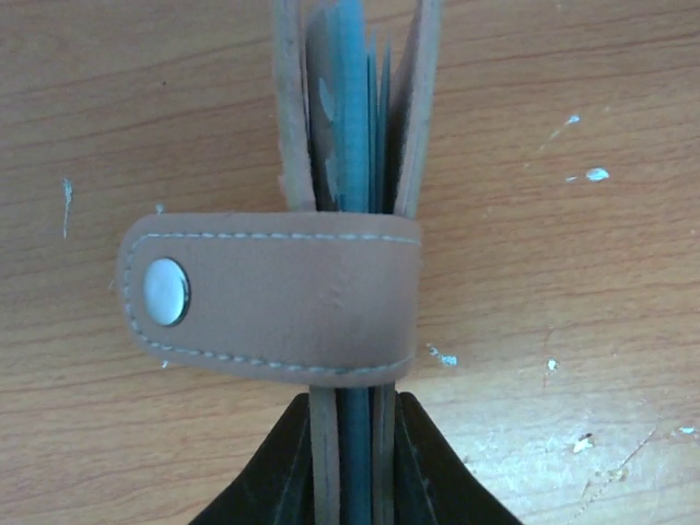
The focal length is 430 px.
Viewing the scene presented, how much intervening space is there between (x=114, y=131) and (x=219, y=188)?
0.130 ft

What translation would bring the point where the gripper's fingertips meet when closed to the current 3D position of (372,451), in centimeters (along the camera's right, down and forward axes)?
(0.3, -0.4, -2.6)

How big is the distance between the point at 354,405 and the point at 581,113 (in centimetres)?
11.5

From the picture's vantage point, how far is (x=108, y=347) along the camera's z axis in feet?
0.46

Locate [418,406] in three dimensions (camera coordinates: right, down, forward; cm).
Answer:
(1.3, 2.7, 8.0)

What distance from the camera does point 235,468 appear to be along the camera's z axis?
0.457ft

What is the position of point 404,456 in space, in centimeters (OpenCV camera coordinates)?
(0.9, 2.9, 6.5)

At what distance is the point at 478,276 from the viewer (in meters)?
0.13

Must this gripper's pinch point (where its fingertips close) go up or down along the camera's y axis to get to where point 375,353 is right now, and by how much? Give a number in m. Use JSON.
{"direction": "up", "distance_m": 0.022}

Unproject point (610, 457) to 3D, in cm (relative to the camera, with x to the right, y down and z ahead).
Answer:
(8.3, 6.1, 13.2)

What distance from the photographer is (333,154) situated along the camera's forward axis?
72 mm

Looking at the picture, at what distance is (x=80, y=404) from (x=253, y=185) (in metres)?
0.09

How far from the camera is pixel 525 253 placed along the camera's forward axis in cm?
13.2

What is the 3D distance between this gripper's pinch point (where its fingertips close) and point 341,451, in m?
0.03

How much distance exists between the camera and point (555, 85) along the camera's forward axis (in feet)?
0.42

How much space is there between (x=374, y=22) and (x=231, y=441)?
5.55 inches

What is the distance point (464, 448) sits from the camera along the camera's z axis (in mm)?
135

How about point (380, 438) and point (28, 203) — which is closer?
point (380, 438)

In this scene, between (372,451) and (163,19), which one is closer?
(372,451)

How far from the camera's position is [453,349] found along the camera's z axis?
0.13m

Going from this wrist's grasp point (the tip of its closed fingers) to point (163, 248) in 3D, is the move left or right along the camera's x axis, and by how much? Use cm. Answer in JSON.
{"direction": "left", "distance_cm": 2.8}

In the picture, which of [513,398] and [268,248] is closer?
[268,248]

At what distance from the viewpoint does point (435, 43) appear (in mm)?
130

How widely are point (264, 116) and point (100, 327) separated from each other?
8.8cm

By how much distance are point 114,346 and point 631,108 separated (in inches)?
7.08
